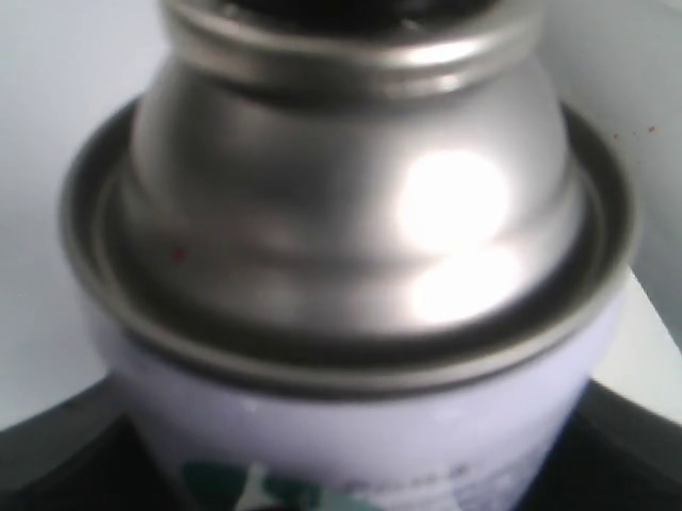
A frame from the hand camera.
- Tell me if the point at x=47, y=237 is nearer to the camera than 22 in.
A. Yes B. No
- A.
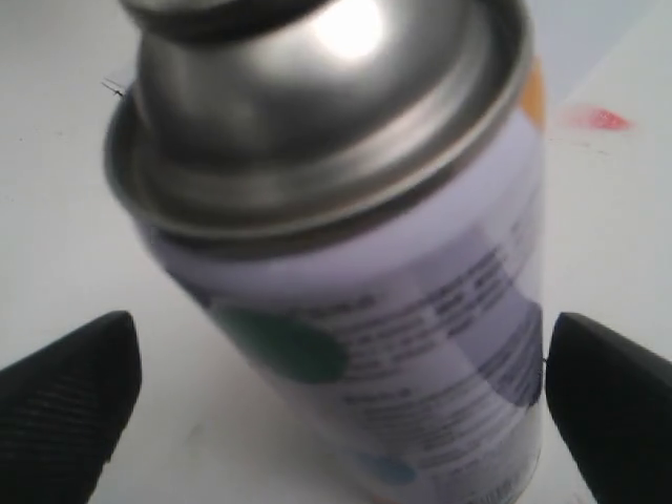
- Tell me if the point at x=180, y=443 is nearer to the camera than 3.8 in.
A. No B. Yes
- A.
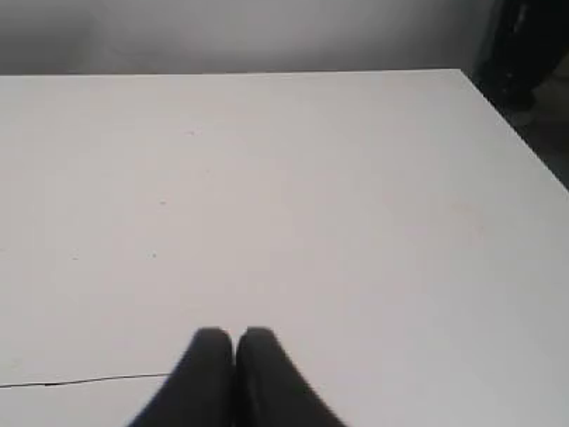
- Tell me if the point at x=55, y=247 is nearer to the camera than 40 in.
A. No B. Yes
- B.
